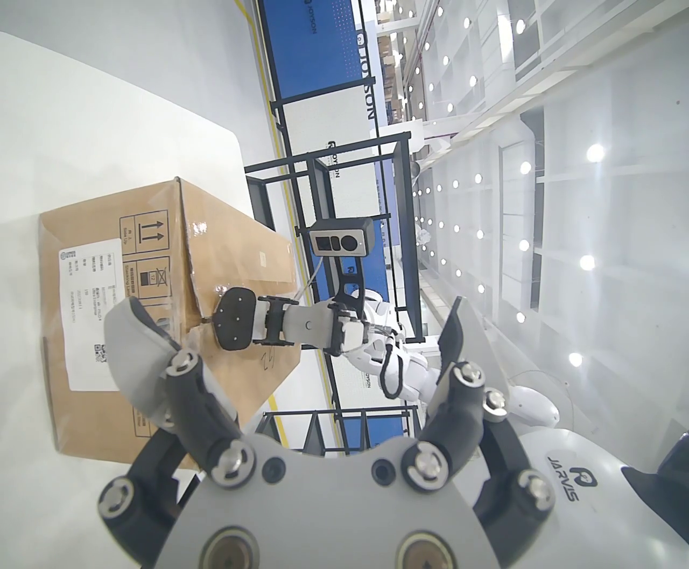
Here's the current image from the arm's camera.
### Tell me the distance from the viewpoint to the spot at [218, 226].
0.25 m

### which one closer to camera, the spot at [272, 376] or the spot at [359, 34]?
the spot at [272, 376]

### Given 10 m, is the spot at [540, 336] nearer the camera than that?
yes

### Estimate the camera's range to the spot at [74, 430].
0.21 m

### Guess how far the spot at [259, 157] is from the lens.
2.32 m

